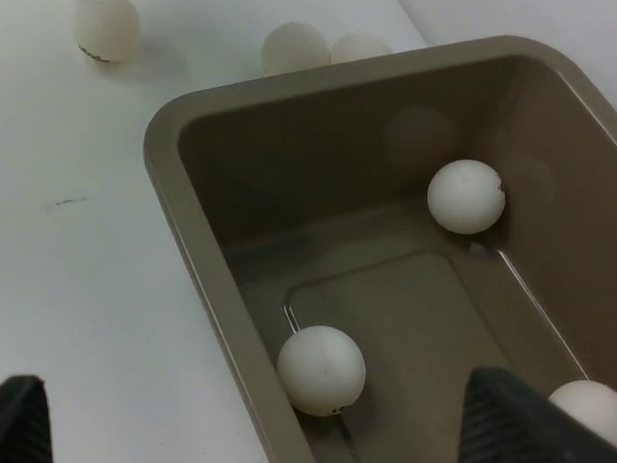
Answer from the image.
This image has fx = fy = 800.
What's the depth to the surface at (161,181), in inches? 12.4 inches or so.
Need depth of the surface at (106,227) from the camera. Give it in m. 0.401 metres or so.
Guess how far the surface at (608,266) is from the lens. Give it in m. Depth: 0.407 metres.
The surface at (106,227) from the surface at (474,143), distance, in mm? Roughly 207 millimetres in a straight line.
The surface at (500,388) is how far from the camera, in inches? 4.3 inches or so.
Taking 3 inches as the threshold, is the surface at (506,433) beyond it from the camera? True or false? True
